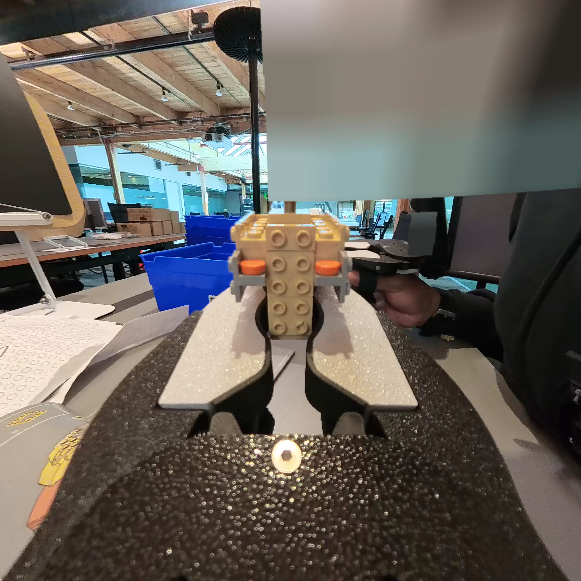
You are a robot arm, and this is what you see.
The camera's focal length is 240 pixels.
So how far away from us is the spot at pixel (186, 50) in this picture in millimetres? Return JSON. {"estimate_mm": 3821}
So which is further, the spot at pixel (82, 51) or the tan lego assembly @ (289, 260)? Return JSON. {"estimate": "spot at pixel (82, 51)"}
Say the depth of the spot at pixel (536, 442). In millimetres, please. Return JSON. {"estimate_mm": 193}
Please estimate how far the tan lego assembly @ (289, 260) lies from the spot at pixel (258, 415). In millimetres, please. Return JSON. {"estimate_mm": 174}
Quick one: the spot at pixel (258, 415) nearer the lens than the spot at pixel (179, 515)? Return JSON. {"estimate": false}
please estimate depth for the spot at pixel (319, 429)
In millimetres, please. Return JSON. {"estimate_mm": 202}
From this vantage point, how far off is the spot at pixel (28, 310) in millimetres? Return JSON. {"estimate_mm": 419}
